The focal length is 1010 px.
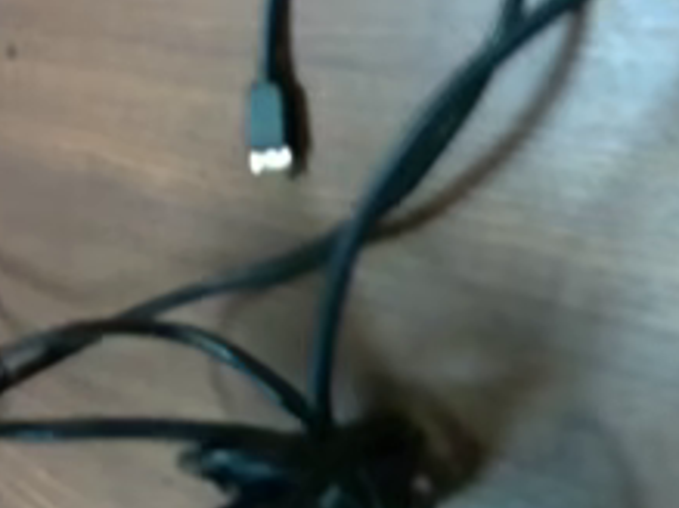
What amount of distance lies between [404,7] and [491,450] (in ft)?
0.408

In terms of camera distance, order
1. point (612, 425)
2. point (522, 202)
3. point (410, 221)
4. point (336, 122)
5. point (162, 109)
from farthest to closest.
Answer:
point (162, 109) → point (336, 122) → point (410, 221) → point (522, 202) → point (612, 425)

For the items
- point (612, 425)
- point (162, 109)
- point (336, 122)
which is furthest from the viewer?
point (162, 109)

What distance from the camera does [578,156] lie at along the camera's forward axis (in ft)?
0.793

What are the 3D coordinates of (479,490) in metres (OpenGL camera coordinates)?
(0.037, -0.063, -0.266)

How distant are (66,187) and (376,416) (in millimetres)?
179

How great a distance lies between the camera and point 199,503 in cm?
35.7

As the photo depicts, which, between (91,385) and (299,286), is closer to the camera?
(299,286)

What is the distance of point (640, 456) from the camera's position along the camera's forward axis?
0.751ft

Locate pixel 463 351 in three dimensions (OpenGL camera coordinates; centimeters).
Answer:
(3.3, -2.6, -27.0)

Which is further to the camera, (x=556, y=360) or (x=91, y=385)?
(x=91, y=385)

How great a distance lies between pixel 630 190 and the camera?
23.1 centimetres

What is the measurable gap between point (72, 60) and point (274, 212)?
0.129 meters

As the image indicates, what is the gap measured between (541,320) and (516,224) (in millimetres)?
26

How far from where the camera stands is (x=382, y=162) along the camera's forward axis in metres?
0.292

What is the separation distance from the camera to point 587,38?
240 millimetres

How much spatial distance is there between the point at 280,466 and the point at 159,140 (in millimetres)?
145

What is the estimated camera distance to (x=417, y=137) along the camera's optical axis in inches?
10.71

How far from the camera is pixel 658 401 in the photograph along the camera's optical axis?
0.225 meters

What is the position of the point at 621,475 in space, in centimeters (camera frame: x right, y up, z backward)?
(6.7, -5.3, -23.3)

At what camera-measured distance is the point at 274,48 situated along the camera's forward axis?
32.2 cm

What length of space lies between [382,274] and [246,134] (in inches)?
2.93

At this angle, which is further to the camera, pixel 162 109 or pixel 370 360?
pixel 162 109
